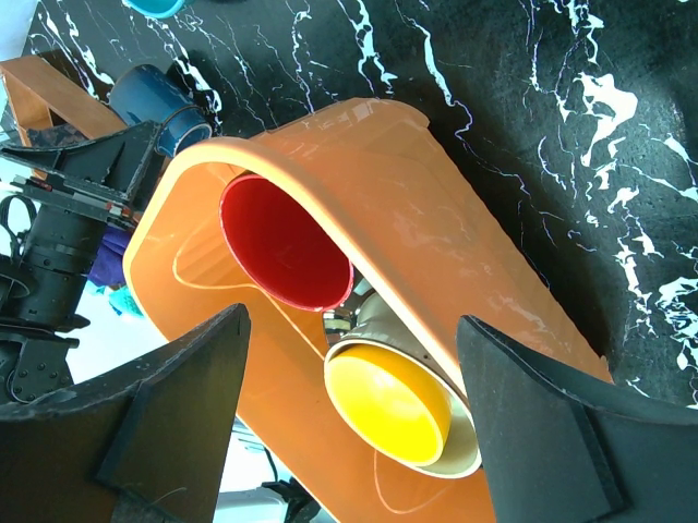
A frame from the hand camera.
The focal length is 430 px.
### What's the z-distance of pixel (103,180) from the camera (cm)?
around 37 cm

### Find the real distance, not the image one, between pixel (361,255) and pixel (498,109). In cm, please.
around 17 cm

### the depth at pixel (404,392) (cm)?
around 31 cm

